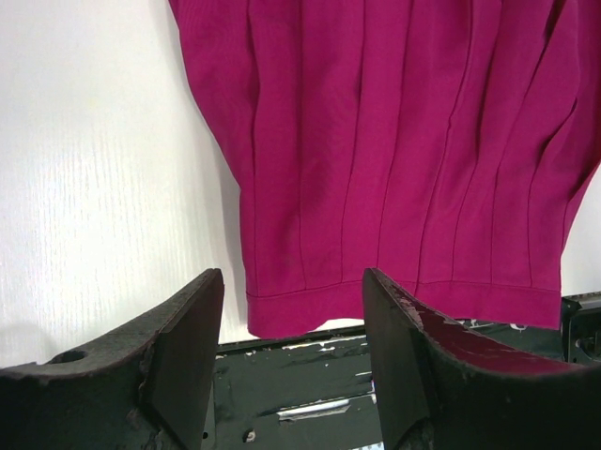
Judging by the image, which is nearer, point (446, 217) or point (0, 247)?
point (0, 247)

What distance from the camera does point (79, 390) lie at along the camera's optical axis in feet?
0.17

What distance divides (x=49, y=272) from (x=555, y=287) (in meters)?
0.47

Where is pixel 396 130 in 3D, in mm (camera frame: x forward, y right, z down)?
(364, 86, -85)

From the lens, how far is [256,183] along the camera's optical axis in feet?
1.05

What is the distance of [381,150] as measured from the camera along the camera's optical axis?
1.167 ft

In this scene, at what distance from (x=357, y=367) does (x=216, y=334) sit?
294 mm

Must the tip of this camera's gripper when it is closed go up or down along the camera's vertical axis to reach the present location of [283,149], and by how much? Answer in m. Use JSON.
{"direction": "up", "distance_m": 0.081}

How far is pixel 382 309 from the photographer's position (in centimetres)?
11.4

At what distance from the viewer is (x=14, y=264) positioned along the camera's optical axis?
0.976 feet

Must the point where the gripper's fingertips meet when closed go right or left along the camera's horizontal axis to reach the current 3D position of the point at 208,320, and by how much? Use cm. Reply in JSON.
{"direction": "left", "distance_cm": 2.5}

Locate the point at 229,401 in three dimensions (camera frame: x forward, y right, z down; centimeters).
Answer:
(35.5, -6.2, 15.6)

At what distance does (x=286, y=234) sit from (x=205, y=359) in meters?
0.22

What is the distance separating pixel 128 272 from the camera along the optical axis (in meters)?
0.32

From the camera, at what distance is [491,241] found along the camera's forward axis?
413 millimetres

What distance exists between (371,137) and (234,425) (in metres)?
0.28

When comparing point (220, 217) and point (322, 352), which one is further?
point (322, 352)

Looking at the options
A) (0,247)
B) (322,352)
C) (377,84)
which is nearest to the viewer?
(0,247)

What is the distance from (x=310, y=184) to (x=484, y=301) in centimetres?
22.1

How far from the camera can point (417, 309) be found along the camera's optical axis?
0.336 ft

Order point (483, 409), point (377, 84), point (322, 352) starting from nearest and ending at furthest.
point (483, 409), point (377, 84), point (322, 352)

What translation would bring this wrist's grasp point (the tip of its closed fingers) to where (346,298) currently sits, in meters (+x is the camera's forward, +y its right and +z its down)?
(0.218, 0.044, 0.048)

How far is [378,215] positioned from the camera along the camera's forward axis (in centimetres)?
37.1

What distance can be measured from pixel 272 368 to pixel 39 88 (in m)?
0.29

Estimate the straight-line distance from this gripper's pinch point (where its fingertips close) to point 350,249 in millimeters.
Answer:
219

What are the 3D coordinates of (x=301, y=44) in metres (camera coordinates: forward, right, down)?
(0.331, 0.001, -0.148)
